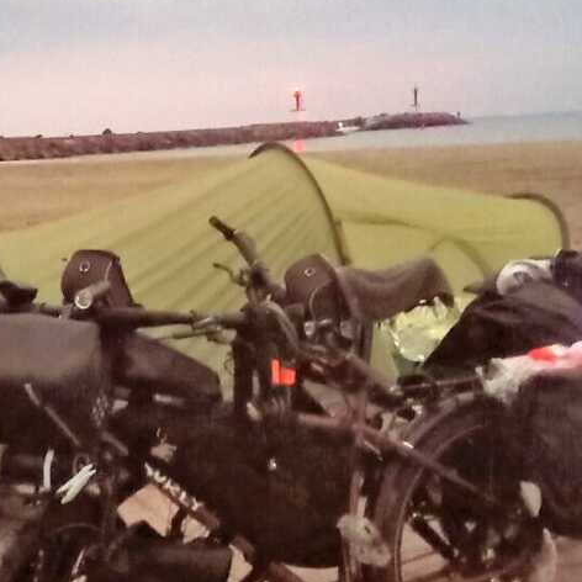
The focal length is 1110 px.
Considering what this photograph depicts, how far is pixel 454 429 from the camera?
2958 mm

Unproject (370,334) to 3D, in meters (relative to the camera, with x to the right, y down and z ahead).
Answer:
(0.21, 0.12, 2.99)

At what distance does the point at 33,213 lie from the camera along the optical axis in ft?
70.0

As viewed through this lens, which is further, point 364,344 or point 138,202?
point 138,202

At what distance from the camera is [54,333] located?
2.20 m

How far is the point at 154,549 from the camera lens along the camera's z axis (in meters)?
2.47

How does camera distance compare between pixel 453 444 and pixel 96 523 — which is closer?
pixel 96 523

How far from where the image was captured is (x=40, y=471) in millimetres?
2332

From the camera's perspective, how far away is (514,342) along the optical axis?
3.15 m

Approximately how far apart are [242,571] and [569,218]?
12635 millimetres

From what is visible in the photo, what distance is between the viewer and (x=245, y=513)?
9.01 ft

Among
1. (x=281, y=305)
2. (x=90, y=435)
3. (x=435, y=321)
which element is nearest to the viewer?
(x=90, y=435)

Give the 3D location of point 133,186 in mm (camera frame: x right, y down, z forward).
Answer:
(-4174, -2770, 29390)

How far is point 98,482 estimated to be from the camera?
7.87 feet

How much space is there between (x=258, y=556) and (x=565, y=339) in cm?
101

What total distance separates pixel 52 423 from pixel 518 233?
5.16m

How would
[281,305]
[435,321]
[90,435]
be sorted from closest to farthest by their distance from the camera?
[90,435] < [281,305] < [435,321]

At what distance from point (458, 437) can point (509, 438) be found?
0.13 meters

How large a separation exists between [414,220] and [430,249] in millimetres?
190

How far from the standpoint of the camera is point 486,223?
6873mm

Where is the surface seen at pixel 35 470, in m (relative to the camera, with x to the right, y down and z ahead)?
(-0.55, 0.38, 2.33)

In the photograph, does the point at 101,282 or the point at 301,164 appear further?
the point at 301,164

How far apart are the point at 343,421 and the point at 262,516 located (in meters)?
0.32
